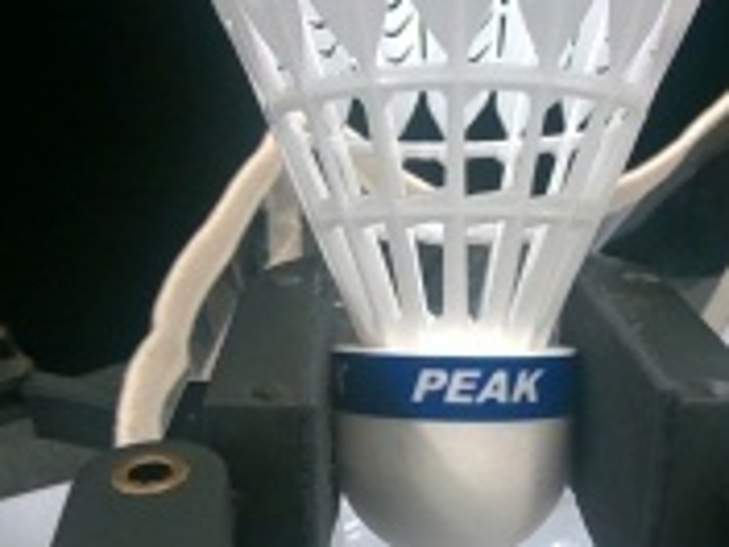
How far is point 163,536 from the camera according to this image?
6.6 centimetres

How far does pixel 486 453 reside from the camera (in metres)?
0.090

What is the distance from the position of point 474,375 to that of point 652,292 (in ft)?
0.081

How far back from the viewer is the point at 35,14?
0.670 meters

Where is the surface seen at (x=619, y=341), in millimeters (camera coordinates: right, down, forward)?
(25, 7, 89)

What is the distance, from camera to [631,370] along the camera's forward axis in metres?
0.084

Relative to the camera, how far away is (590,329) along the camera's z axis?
0.097 m

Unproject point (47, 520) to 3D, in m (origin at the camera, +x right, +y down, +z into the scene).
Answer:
(-0.141, 0.110, 0.394)

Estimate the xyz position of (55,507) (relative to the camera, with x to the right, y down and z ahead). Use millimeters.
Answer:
(-139, 106, 400)

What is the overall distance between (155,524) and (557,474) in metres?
0.047

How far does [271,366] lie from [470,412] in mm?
21

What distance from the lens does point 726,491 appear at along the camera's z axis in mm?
78

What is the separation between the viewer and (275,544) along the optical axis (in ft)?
0.259

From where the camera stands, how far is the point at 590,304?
0.097 metres

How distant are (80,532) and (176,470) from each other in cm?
1.0

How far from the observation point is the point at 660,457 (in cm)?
7.8
